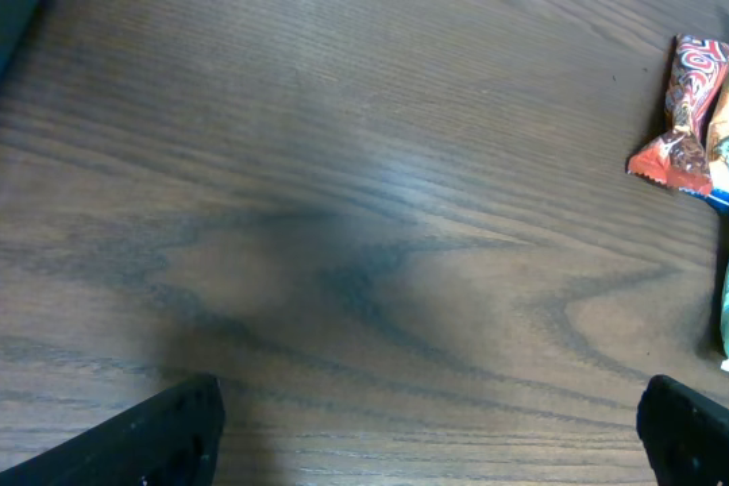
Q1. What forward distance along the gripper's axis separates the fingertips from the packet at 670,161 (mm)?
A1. Close to 210 mm.

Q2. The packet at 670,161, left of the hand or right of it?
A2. It's right for the packet at 670,161.

